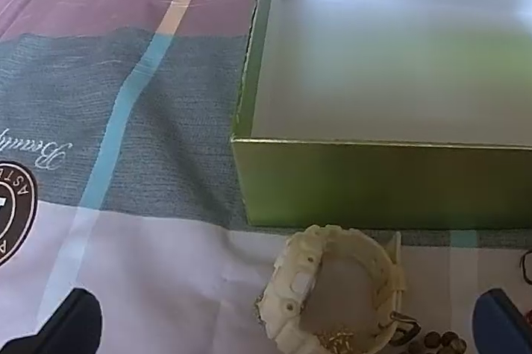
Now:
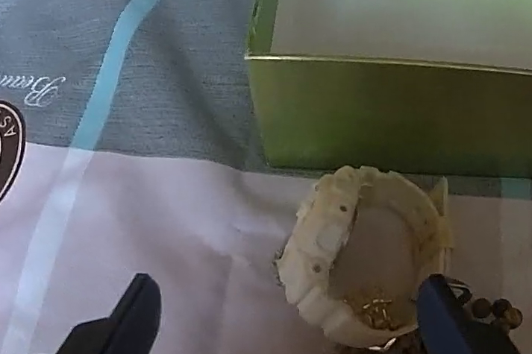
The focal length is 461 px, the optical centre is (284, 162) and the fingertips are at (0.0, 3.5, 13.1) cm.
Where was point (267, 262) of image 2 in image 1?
[249, 305]
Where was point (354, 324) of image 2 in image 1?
[321, 353]
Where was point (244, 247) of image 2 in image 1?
[230, 294]
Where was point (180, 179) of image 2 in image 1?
[175, 236]
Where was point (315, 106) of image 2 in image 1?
[290, 179]
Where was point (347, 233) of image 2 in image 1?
[314, 279]
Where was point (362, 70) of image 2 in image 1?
[330, 150]
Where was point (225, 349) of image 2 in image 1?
out of view
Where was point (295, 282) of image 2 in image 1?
[272, 320]
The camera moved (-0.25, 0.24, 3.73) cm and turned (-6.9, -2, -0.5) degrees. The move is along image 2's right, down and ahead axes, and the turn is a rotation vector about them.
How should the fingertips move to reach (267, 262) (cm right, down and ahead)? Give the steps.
In image 1: (249, 305)
Lens distortion: too large to triangulate
Estimated depth ≈ 18.1 cm
Right of the camera = (x - centre x) × depth / focal length = (267 - 284) × 18.1 / 461 = -0.7 cm
Down from the camera = (y - centre y) × depth / focal length = (262 - 162) × 18.1 / 461 = 3.9 cm
From the fingertips = (right, down, depth) - fingertips = (-0.7, 3.9, 18.1) - (0.0, 3.5, 13.1) = (-0.7, 0.4, 5.0) cm
Is that point where the fingertips would close? no
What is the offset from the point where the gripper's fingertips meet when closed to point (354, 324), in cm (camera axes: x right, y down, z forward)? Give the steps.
In image 1: (321, 353)
Lens distortion: too large to triangulate
Estimated depth ≈ 14.4 cm
Right of the camera ≈ 2.3 cm
Down from the camera ≈ 5.3 cm
From the fingertips = (right, down, depth) - fingertips = (2.3, 5.3, 14.4) - (0.0, 3.5, 13.1) = (2.3, 1.8, 1.3) cm
Is that point where the fingertips would close? no
